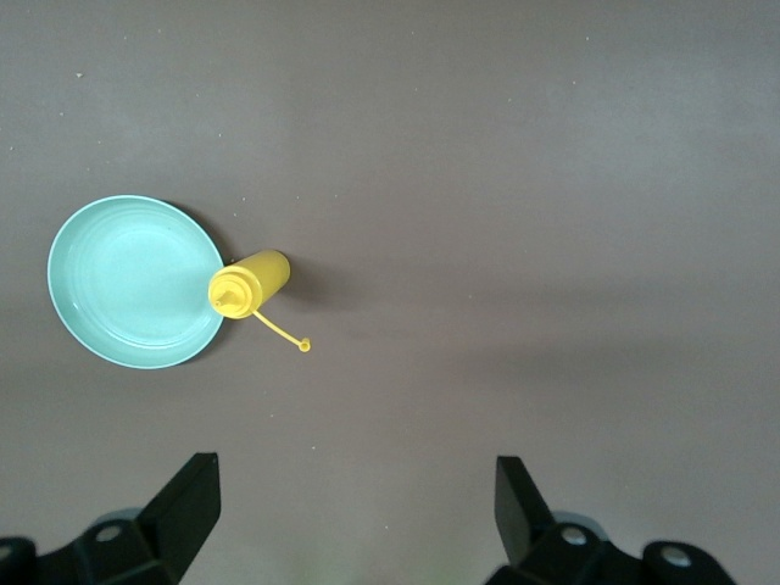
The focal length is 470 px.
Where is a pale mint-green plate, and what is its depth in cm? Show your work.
Location: (134, 262)
Opposite edges: (133, 367), (136, 196)
Size in pixels = √((136 − 133)² + (367 − 196)²) = 171 px
Physical size ≈ 19.7 cm
Distance from the camera = focal length × physical size / size in pixels = 470 × 19.7 / 171 = 54.1 cm
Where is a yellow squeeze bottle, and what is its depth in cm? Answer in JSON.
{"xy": [239, 287], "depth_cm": 39.9}
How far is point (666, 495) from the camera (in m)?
0.627
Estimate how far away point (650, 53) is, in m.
0.506
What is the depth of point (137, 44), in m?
0.493
